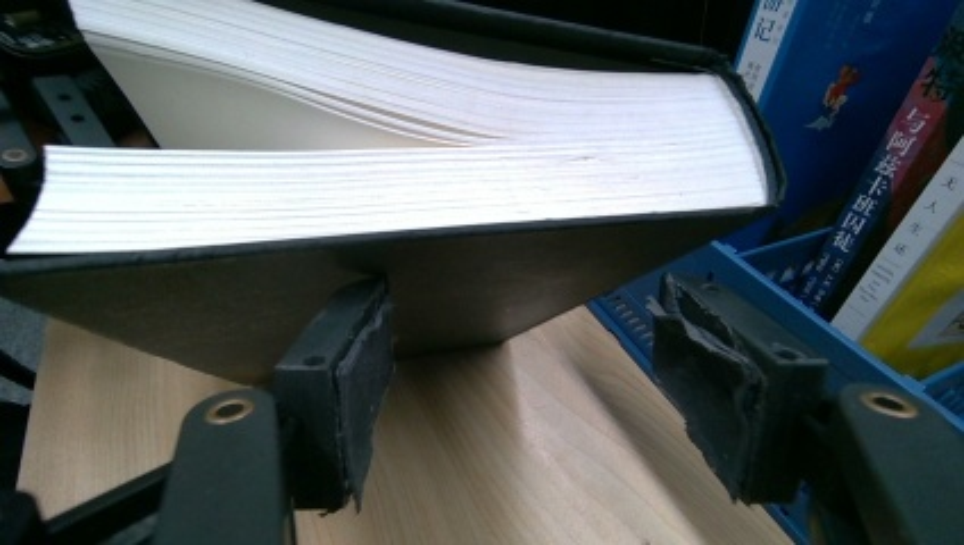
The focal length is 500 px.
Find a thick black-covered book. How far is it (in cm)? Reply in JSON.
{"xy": [185, 250], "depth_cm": 9.3}
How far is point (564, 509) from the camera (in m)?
0.223
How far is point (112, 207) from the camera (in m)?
0.094
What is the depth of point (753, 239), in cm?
31.6
